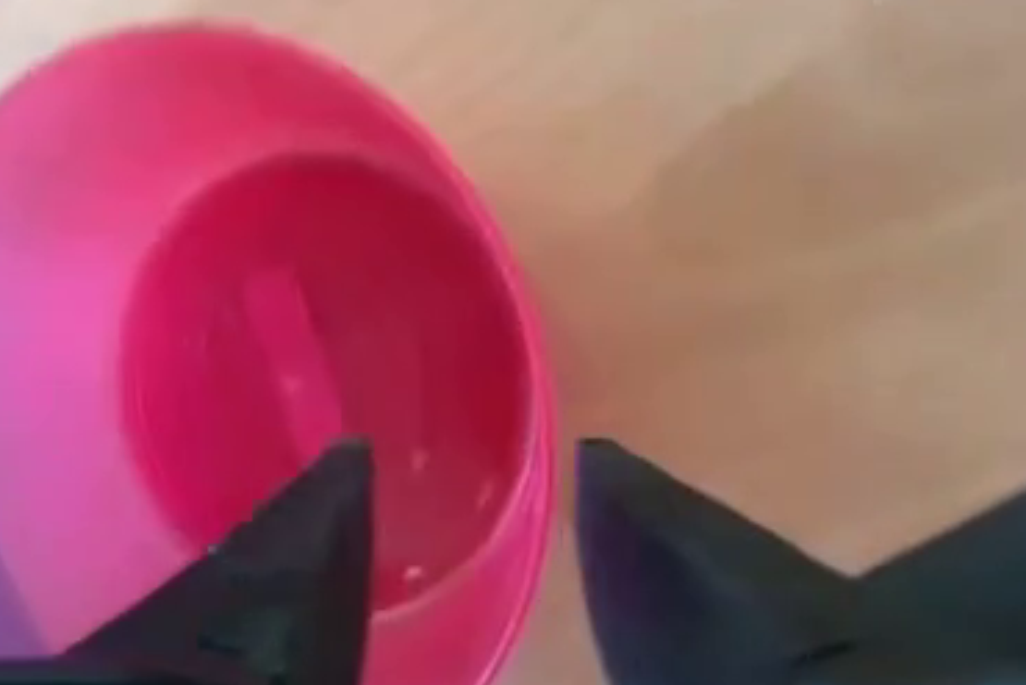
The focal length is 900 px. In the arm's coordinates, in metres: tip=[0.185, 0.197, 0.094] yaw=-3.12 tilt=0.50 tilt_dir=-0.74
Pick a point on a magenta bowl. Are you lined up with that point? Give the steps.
Magenta bowl: pixel (217, 339)
Spot straight below the gripper: (565, 424)
Gap right in the image ≈ -0.074 m
Gap up in the image ≈ 0.014 m
Image right, in the arm's axes = (cos(yaw), sin(yaw)) = (cos(-3.12), sin(-3.12)) = (-1.000, -0.022)
Image up, in the arm's axes = (-sin(yaw), cos(yaw)) = (0.022, -1.000)
Move = gap right * image right + gap up * image up = -0.074 * (-1.000, -0.022) + 0.014 * (0.022, -1.000) = (0.074, -0.012) m
Goal = tip + move = (0.185, 0.197) + (0.074, -0.012) = (0.259, 0.185) m
Length of the move = sqrt(0.074^2 + (-0.012)^2) = 0.075 m
Lined up (within 0.02 m)? 0.075 >= 0.02, so no
